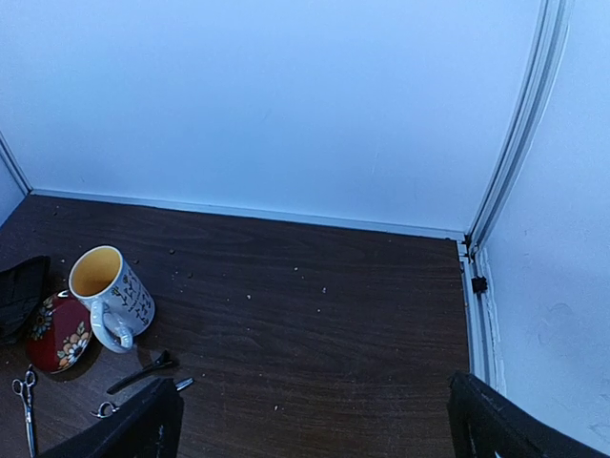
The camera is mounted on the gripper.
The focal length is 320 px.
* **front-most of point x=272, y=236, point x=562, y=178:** point x=562, y=178
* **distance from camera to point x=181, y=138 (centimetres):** 52.2
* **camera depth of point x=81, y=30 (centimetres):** 38.4
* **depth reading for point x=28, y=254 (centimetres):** 53.2
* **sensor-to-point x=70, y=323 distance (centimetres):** 41.7
